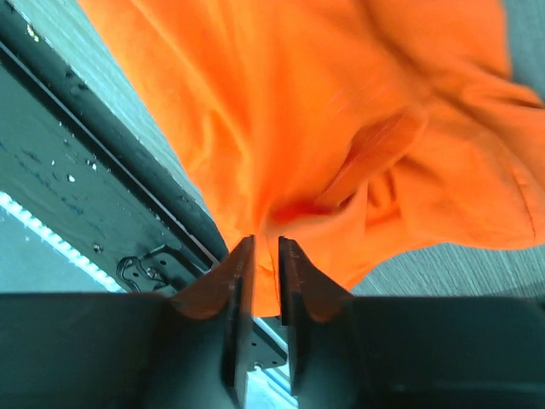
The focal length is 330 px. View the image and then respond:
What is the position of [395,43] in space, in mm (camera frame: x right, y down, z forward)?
(60, -79, 163)

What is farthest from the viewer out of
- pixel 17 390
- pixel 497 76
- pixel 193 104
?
pixel 193 104

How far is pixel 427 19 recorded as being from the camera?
0.503 feet

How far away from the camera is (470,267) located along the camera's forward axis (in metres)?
0.257

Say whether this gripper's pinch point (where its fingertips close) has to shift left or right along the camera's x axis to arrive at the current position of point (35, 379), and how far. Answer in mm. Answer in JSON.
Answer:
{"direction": "left", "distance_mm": 18}

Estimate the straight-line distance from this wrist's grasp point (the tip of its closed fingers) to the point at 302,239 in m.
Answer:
0.081

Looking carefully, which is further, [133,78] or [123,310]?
[133,78]

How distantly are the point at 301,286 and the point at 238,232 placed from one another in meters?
0.167

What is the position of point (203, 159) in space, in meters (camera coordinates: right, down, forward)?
(-0.047, -0.030, 0.225)

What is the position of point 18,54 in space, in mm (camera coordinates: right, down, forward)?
(-175, -103, 227)

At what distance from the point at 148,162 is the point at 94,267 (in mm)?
144

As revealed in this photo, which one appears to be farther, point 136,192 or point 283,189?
point 136,192

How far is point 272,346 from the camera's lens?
1.210 ft

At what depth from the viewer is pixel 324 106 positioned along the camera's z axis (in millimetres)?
182

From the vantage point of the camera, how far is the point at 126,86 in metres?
0.213

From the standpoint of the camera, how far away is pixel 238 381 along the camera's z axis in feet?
0.255

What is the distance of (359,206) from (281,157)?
59mm

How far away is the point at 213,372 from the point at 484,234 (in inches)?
6.90

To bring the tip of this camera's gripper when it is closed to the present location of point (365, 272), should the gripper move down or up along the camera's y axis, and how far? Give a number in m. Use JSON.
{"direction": "down", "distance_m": 0.035}

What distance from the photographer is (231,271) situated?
100 millimetres

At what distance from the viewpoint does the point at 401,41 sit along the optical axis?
16.1cm

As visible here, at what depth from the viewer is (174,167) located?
246mm

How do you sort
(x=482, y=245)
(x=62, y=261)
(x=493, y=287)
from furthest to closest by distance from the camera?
(x=62, y=261) → (x=493, y=287) → (x=482, y=245)

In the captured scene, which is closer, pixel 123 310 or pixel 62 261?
pixel 123 310

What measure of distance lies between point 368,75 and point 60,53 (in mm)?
187

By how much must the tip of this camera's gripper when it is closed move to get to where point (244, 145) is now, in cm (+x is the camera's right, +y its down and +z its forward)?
(-1.6, -5.5, 6.3)

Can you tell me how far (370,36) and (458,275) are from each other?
200 mm
